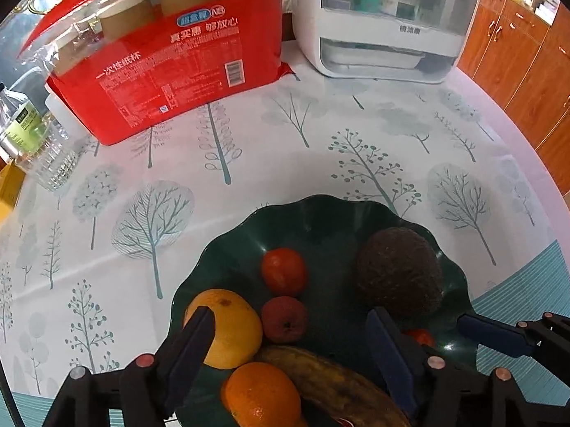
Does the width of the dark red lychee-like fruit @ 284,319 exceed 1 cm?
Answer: yes
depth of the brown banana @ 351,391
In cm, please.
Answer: The z-distance from the camera to the brown banana @ 351,391 is 13 cm.
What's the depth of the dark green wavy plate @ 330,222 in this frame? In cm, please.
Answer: The distance from the camera to the dark green wavy plate @ 330,222 is 20 cm.
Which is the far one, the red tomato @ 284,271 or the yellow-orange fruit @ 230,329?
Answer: Depth comparison of the red tomato @ 284,271 and the yellow-orange fruit @ 230,329: the farther is the red tomato.
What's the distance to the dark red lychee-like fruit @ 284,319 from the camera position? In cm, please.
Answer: From the viewpoint of this photo, the dark red lychee-like fruit @ 284,319 is 16 cm away.
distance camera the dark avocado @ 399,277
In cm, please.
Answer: The distance from the camera to the dark avocado @ 399,277 is 14 cm.
